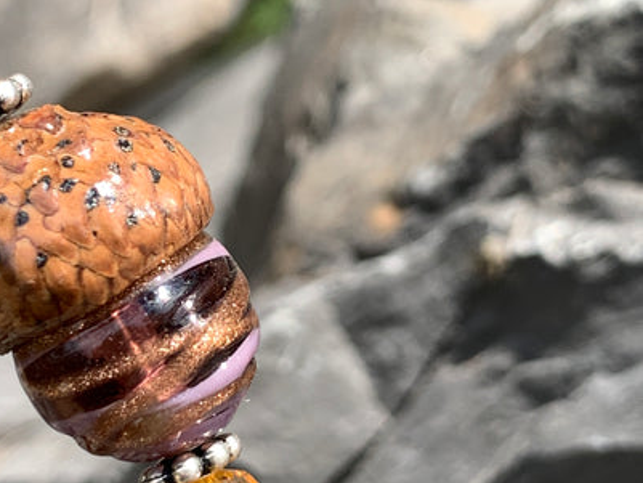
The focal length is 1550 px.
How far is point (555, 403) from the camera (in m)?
0.141
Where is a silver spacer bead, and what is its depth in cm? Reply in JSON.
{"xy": [190, 466], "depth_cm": 11.2}
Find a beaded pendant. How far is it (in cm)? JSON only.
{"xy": [119, 321], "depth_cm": 10.8}
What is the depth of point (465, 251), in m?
0.143
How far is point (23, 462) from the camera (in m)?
0.162
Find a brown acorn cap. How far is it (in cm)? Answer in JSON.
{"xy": [63, 219], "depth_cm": 10.7}
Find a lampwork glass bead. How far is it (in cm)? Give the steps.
Position in the image: (149, 360)
Endpoints: (47, 421), (249, 302)
Size in the image = sqrt((249 - 47)^2 + (421 - 302)^2) = 234 px
Actual size: about 1.7 cm
Depth = focal length * actual size / size in the image = 1550 * 1.7 / 234 = 11.3 cm
